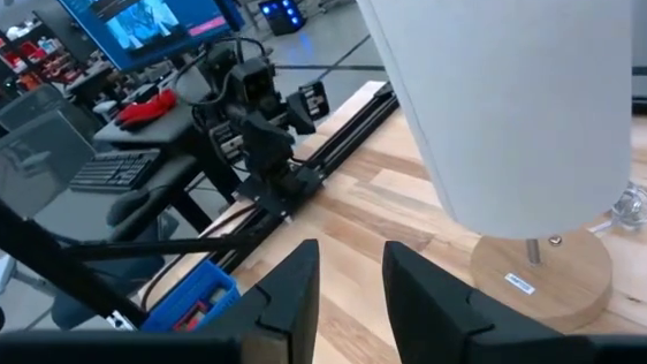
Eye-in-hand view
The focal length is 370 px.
### What's the depth to the point at (442,214) (millimeters)? Answer in a sentence.
The distance between the lens and the point at (442,214) is 582 mm.

### please estimate depth for the point at (375,239)
Give it in millimeters. Answer in a sentence.
The point at (375,239) is at a depth of 606 mm.

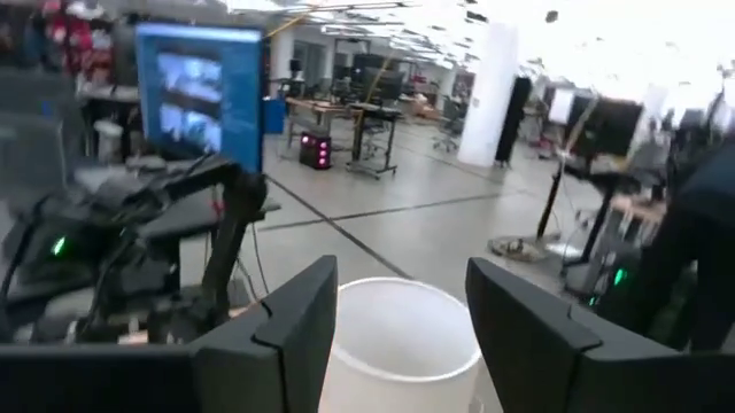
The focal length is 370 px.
### What's the depth to the point at (454,350) (millimeters)? Answer in a sentence.
The distance between the lens and the point at (454,350) is 348 mm.

### please estimate depth for the point at (408,267)
Give it in millimeters. Answer in a sentence.
The point at (408,267) is at a depth of 3135 mm.

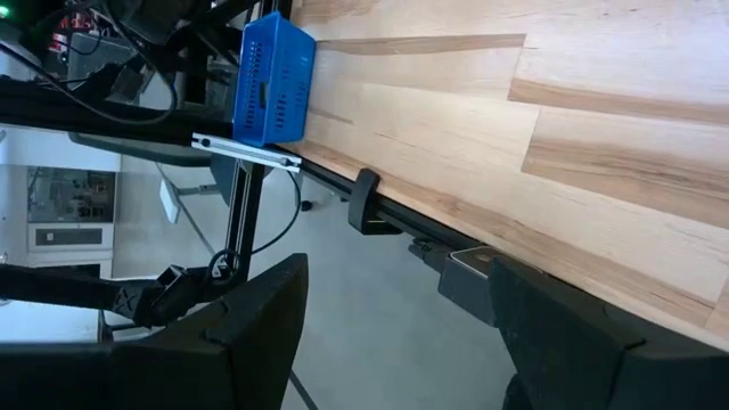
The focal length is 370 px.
### What's the depth to the point at (407,363) (millimeters)? Answer in a sentence.
The distance between the lens and the point at (407,363) is 1447 mm.

### please estimate depth for the point at (304,221)
Give it in millimeters. Answer in a sentence.
The point at (304,221) is at a depth of 2148 mm.

